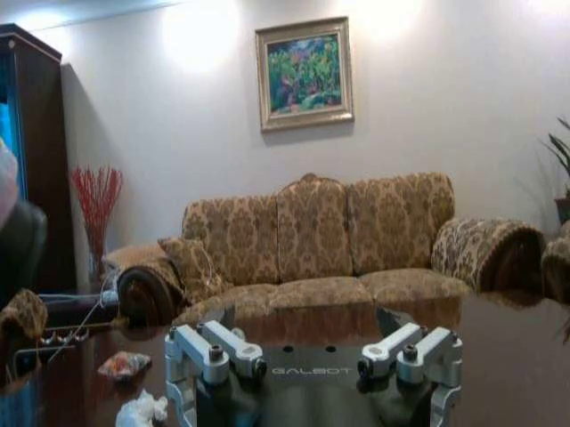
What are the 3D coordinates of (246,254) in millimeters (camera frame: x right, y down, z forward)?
(-295, 208, 2097)

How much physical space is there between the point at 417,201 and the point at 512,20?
4.614 feet

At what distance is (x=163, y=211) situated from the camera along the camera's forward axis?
252.6 centimetres

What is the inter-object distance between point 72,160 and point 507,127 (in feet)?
12.161

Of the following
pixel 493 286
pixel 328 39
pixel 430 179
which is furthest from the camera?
pixel 328 39

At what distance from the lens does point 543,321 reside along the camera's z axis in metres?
0.741

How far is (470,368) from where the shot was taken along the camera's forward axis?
1.806 feet

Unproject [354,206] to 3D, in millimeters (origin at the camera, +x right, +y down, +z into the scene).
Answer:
(491, -53, 2091)

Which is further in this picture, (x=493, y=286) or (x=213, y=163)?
(x=213, y=163)

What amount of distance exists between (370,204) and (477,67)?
1267 mm

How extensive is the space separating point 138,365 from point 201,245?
1.314 metres

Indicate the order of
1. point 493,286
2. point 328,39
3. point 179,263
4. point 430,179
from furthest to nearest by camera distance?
point 328,39, point 430,179, point 179,263, point 493,286

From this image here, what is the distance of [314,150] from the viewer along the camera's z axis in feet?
7.947

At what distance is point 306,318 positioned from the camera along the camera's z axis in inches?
39.11

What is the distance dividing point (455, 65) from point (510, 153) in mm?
683

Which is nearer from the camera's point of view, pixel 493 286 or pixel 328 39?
pixel 493 286

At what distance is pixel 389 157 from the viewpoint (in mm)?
2362

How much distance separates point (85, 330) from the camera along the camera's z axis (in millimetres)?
1702

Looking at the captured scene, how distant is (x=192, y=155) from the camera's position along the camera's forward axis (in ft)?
8.245

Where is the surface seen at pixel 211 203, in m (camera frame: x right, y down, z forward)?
(-0.576, -0.077, 2.208)

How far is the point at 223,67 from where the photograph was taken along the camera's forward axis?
8.176 feet

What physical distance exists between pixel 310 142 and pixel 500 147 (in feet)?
4.970

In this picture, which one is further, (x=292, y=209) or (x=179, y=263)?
(x=292, y=209)
